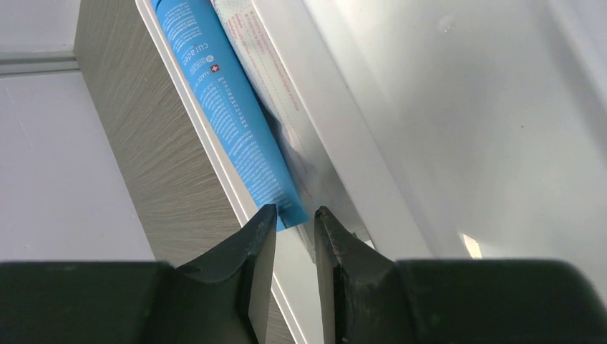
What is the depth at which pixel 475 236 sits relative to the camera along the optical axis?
12.6 centimetres

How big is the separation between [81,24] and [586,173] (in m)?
0.581

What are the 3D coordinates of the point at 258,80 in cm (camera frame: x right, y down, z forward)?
(-2.0, -4.5, 14.7)

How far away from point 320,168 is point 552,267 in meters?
0.123

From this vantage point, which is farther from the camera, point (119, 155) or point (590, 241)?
point (119, 155)

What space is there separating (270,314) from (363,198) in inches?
7.56

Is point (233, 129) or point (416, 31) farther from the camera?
point (233, 129)

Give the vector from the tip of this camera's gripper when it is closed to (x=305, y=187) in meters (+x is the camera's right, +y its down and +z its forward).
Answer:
(0.006, -0.012, 0.005)

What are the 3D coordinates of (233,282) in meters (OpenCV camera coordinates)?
(-0.013, 0.021, 0.059)

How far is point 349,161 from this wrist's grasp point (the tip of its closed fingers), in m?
0.037

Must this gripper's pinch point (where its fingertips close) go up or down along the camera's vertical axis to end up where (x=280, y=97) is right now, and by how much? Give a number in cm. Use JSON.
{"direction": "up", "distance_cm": 5.6}

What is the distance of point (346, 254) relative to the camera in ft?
0.284

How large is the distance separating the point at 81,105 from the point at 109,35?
0.286m

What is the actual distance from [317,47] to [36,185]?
60.6 cm

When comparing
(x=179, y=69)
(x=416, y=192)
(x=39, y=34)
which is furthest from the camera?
(x=39, y=34)

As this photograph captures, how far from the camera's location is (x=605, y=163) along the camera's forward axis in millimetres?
92

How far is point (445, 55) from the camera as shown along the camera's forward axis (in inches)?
4.52

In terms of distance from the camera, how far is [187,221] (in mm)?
377

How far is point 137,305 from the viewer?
31 millimetres

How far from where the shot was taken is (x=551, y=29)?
9.2cm

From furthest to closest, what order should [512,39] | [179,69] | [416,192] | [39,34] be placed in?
1. [39,34]
2. [179,69]
3. [416,192]
4. [512,39]

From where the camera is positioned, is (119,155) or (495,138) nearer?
(495,138)

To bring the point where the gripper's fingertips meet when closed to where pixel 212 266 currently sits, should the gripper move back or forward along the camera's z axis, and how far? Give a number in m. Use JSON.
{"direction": "back", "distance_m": 0.074}

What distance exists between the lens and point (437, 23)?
11.3cm

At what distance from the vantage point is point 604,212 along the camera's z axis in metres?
0.096

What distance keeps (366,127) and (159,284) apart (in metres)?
0.129

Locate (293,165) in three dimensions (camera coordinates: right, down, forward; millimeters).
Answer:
(-3, -5, 154)
